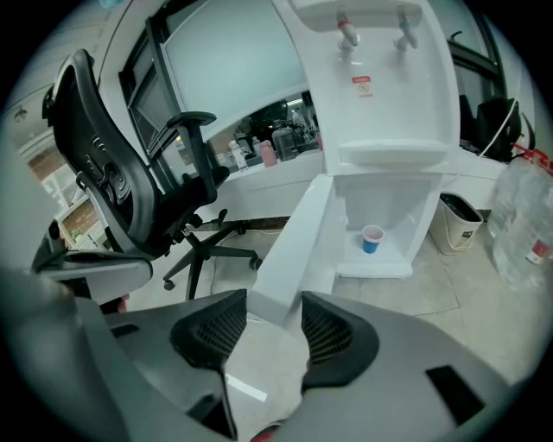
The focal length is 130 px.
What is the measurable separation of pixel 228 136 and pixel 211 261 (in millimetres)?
991

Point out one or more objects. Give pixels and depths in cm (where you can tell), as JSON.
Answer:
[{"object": "waste bin", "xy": [459, 224]}, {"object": "water dispenser", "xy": [380, 78]}, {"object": "cabinet door", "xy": [299, 242], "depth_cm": 12.4}]

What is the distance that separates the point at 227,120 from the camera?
781mm

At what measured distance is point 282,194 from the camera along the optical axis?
67.0 cm

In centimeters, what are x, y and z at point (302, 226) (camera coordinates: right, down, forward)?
(2.7, 0.2, 13.9)

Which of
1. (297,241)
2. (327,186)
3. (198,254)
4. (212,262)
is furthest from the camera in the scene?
(212,262)

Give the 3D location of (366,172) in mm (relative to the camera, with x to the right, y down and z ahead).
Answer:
(169, -100, 210)

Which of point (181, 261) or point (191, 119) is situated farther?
point (181, 261)

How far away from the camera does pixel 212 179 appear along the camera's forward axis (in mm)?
437

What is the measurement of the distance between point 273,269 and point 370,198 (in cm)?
45.9

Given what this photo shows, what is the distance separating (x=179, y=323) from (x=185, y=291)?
2.722ft

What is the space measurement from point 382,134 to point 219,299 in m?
0.339

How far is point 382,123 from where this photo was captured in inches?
6.58

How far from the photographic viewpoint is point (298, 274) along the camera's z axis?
10.2cm

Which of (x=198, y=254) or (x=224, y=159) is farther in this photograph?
(x=224, y=159)

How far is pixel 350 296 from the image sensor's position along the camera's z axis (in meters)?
0.385

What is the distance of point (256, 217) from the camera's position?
828mm

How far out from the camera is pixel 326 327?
61 millimetres
